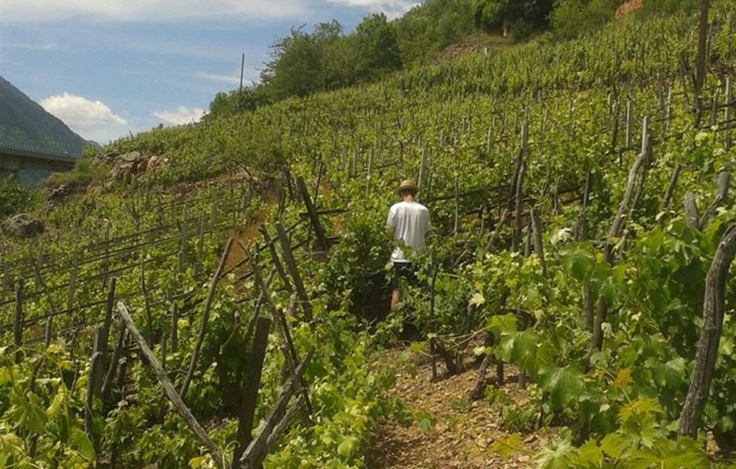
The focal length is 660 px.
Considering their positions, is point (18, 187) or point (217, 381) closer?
point (217, 381)

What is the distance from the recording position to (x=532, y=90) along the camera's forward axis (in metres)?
25.1

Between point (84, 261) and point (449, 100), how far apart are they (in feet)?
65.0

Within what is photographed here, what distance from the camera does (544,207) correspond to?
6.39 meters

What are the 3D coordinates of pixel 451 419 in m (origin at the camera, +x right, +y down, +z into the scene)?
(0.51, 1.14, 4.08)

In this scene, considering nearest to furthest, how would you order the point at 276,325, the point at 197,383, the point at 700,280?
the point at 700,280
the point at 276,325
the point at 197,383

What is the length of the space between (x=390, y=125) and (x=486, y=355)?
2152 centimetres

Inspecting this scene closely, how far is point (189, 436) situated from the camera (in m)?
3.71

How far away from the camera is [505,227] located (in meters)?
6.14

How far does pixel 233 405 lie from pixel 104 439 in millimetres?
1044

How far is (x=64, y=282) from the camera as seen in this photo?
38.4 feet

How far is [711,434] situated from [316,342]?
6.73 feet

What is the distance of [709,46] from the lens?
59.8 feet

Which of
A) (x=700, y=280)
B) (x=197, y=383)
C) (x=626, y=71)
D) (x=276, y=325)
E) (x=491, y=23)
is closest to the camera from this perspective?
(x=700, y=280)

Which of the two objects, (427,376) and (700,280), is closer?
(700,280)

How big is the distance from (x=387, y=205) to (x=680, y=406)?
5402 mm

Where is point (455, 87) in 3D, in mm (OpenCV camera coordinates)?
(4092, -6906, 31078)

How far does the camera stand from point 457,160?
9.84 m

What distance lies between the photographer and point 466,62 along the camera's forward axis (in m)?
36.8

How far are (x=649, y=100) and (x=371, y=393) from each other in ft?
38.5

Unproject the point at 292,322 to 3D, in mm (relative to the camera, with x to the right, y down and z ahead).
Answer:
(-465, 544, 4082)

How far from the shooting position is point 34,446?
9.78 feet

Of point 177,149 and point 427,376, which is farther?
point 177,149
